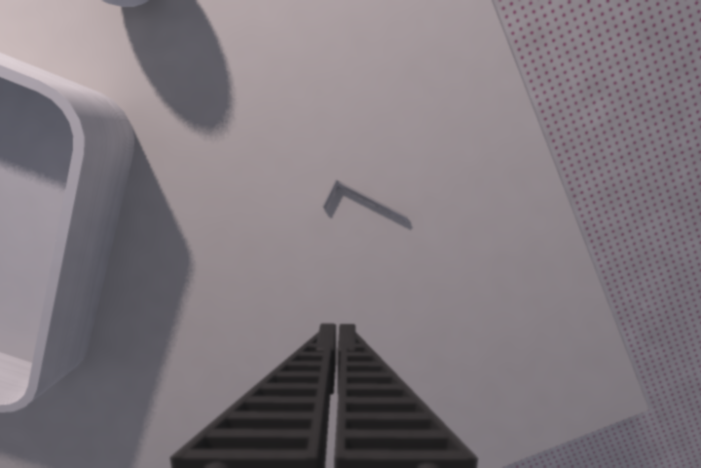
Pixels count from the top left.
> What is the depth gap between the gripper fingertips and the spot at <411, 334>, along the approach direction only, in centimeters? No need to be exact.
approx. 10 centimeters
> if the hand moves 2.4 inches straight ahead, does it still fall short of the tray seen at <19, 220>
yes
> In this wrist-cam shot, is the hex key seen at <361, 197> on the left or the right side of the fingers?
right
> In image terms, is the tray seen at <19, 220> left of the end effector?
yes
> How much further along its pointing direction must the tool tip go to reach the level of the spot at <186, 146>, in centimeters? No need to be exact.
approx. 11 centimeters
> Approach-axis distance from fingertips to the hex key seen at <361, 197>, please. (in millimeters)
approx. 99 millimeters
